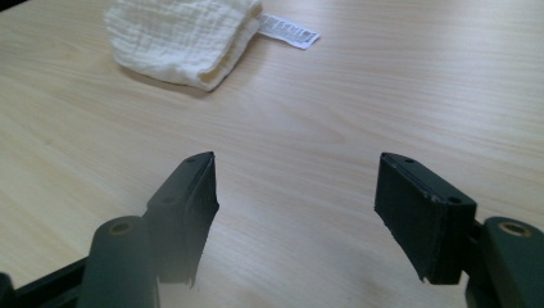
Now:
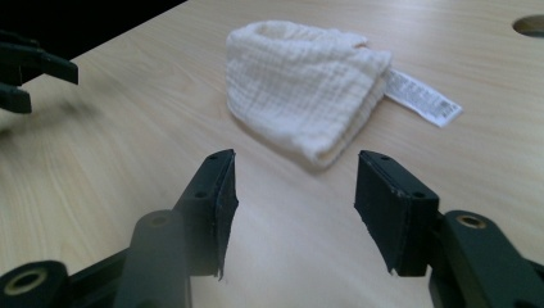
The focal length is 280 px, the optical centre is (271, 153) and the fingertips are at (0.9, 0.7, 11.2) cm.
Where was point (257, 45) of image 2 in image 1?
out of view
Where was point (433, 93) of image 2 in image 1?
[297, 27]
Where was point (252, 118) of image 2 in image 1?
[138, 61]
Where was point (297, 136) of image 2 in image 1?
[179, 64]
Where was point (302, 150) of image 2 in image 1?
[185, 75]
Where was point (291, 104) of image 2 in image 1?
[174, 42]
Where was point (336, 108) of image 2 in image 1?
[214, 39]
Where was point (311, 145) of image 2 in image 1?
[192, 69]
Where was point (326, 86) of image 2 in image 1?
[202, 21]
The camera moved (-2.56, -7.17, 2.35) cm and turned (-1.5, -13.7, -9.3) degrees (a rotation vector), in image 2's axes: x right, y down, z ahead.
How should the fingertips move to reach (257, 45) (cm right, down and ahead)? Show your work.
Same point in image 1: out of view, so can't triangulate
Depth ≈ 25.3 cm
Right of the camera = (x − centre x) × depth / focal length = (257 − 271) × 25.3 / 280 = -1.3 cm
Down from the camera = (y − centre y) × depth / focal length = (45 − 153) × 25.3 / 280 = -9.8 cm
Offset = (right, down, depth) − fingertips = (-1.3, -9.8, 25.3) − (0.9, 0.7, 11.2) = (-2.2, -10.5, 14.1) cm
Is that point where the fingertips would close? no
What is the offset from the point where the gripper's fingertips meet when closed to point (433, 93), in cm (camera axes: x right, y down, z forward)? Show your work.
Same point in image 1: (297, 27)
Lens distortion: small
Corrected for the turn = (297, 27) rotated by (1.5, 13.7, 9.3) degrees = (391, 22)
Parallax in y = 22 − 93 = -71 px
Pixels from centre = 22 − 153 = -131 px
Depth = (focal length × move down − pixels from centre × move ahead) / parallax = (280 × (-7.17) − (-131) × 2.35) / (-71) = (-2007.6 − (-307.85)) / (-71) = -1699.75 / (-71) = 23.9 cm
Right of the camera = (x − centre x) × depth / focal length = (433 − 271) × 23.9 / 280 = 13.8 cm
Down from the camera = (y − centre y) × depth / focal length = (93 − 153) × 23.9 / 280 = -5.1 cm
Offset = (right, down, depth) − fingertips = (13.8, -5.1, 23.9) − (0.9, 0.7, 11.2) = (12.9, -5.8, 12.7) cm
Is that point where the fingertips would close? no
